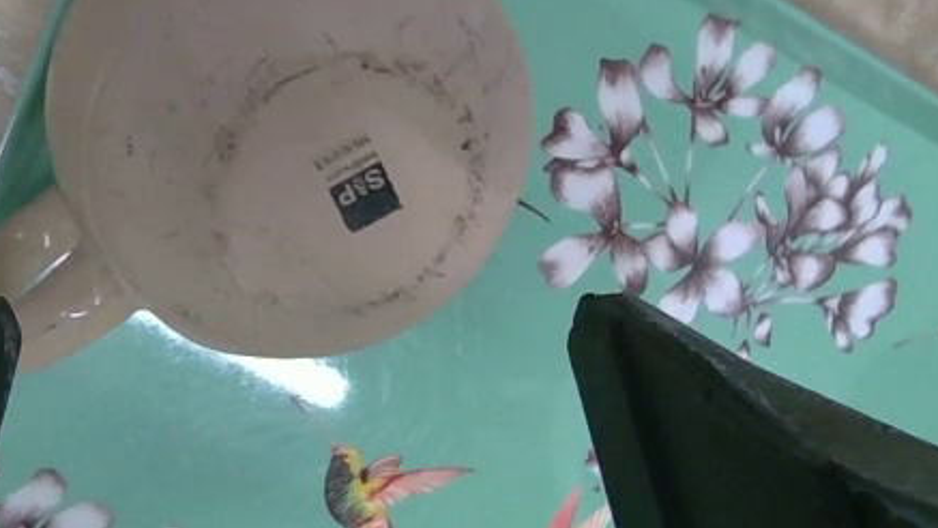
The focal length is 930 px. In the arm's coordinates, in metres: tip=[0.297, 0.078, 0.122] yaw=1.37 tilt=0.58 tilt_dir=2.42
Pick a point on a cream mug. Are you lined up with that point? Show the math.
Cream mug: at (288, 86)
Going straight down, the gripper lands at: (286, 268)
Error right in the image ≈ 0.000 m
Error up in the image ≈ 0.033 m
Image right, in the arm's axes = (cos(yaw), sin(yaw)) = (cos(1.37), sin(1.37)) = (0.199, 0.980)
Image up, in the arm's axes = (-sin(yaw), cos(yaw)) = (-0.980, 0.199)
Move = error right × image right + error up × image up = 0.000 × (0.199, 0.980) + 0.033 × (-0.980, 0.199) = (-0.032, 0.007) m
Goal = tip + move = (0.297, 0.078) + (-0.032, 0.007) = (0.265, 0.085) m
Distance to move = √((-0.032)² + 0.007²) = 0.033 m
Lined up (within 0.02 m)? 0.033 ≥ 0.02, so no
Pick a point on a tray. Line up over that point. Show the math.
Tray: at (838, 209)
Going straight down, the gripper lands at: (286, 268)
Error right in the image ≈ 0.221 m
Error up in the image ≈ -0.050 m (measured in the arm's xy plane; from this camera angle, the point appears above the landing spot)
Image right, in the arm's axes = (cos(yaw), sin(yaw)) = (cos(1.37), sin(1.37)) = (0.199, 0.980)
Image up, in the arm's axes = (-sin(yaw), cos(yaw)) = (-0.980, 0.199)
Move = error right × image right + error up × image up = 0.221 × (0.199, 0.980) + (-0.050) × (-0.980, 0.199) = (0.093, 0.207) m
Goal = tip + move = (0.297, 0.078) + (0.093, 0.207) = (0.390, 0.285) m
Distance to move = √(0.093² + 0.207²) = 0.227 m
Lined up before moving (within 0.02 m)? 0.227 ≥ 0.02, so no
